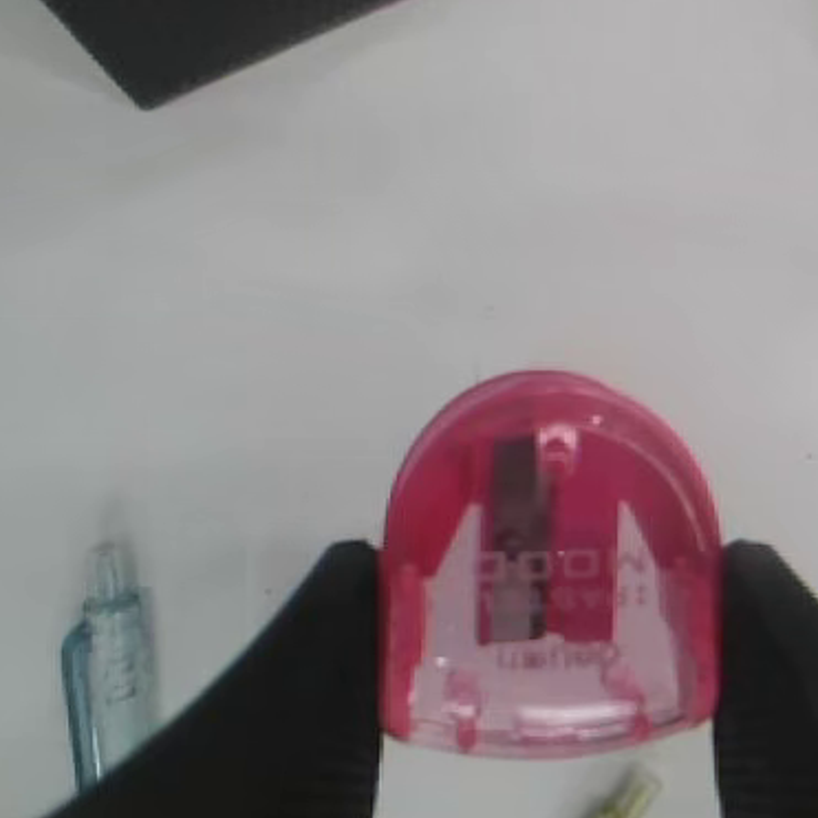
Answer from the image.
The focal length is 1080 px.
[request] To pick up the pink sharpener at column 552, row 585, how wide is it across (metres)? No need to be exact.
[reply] Around 0.04 m, I'd say.
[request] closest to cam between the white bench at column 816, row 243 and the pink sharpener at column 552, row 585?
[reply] The pink sharpener, by the look of it.
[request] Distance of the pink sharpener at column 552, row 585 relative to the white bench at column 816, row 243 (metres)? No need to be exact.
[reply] Estimated: 0.16 m.
